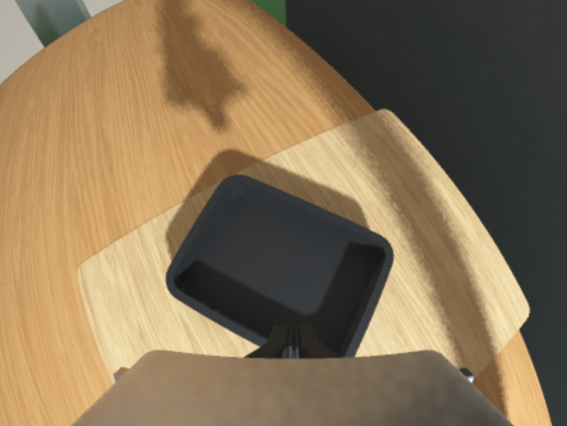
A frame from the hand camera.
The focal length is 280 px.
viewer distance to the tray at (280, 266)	10 inches
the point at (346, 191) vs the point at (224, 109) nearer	The point at (346, 191)
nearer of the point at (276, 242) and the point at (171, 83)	The point at (276, 242)
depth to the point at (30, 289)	10 inches
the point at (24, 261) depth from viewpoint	10 inches
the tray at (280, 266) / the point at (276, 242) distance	1 inch
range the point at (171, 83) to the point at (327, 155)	11 inches
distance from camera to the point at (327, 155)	12 inches
